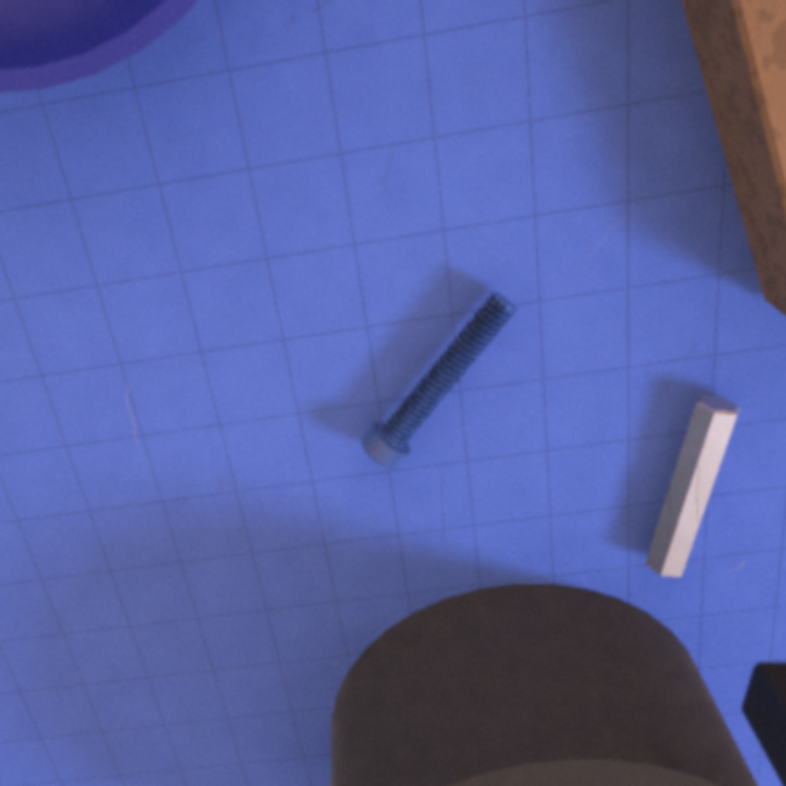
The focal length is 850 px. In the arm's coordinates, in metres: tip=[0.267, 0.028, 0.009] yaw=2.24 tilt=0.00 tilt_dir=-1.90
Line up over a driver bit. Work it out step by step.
Driver bit: pixel (691, 484)
Where the gripper would land: (338, 357)
Gap right in the image ≈ 0.070 m
Gap up in the image ≈ -0.025 m
Image right, in the arm's axes = (cos(yaw), sin(yaw)) = (cos(2.24), sin(2.24)) = (-0.620, 0.784)
Image up, in the arm's axes = (-sin(yaw), cos(yaw)) = (-0.784, -0.620)
Move = gap right × image right + gap up × image up = 0.070 × (-0.620, 0.784) + (-0.025) × (-0.784, -0.620) = (-0.024, 0.070) m
Goal = tip + move = (0.267, 0.028) + (-0.024, 0.070) = (0.243, 0.098) m
Length of the move = √((-0.024)² + 0.070²) = 0.074 m
Lined up before moving (within 0.02 m)? 0.074 ≥ 0.02, so no
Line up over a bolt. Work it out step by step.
Bolt: pixel (435, 384)
Where the gripper would land: (338, 357)
Gap right in the image ≈ 0.018 m
Gap up in the image ≈ -0.003 m
Image right, in the arm's axes = (cos(yaw), sin(yaw)) = (cos(2.24), sin(2.24)) = (-0.620, 0.784)
Image up, in the arm's axes = (-sin(yaw), cos(yaw)) = (-0.784, -0.620)
Move = gap right × image right + gap up × image up = 0.018 × (-0.620, 0.784) + (-0.003) × (-0.784, -0.620) = (-0.009, 0.016) m
Goal = tip + move = (0.267, 0.028) + (-0.009, 0.016) = (0.258, 0.044) m
Length of the move = √((-0.009)² + 0.016²) = 0.018 m
Lined up before moving (within 0.02 m)? 0.018 < 0.02, so yes
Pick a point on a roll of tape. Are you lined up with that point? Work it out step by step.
Roll of tape: pixel (537, 725)
Where the gripper would land: (338, 357)
Gap right in the image ≈ 0.036 m
Gap up in the image ≈ -0.056 m
Image right, in the arm's axes = (cos(yaw), sin(yaw)) = (cos(2.24), sin(2.24)) = (-0.620, 0.784)
Image up, in the arm's axes = (-sin(yaw), cos(yaw)) = (-0.784, -0.620)
Move = gap right × image right + gap up × image up = 0.036 × (-0.620, 0.784) + (-0.056) × (-0.784, -0.620) = (0.022, 0.063) m
Goal = tip + move = (0.267, 0.028) + (0.022, 0.063) = (0.289, 0.091) m
Length of the move = √(0.022² + 0.063²) = 0.067 m
Lined up (within 0.02 m)? 0.067 ≥ 0.02, so no
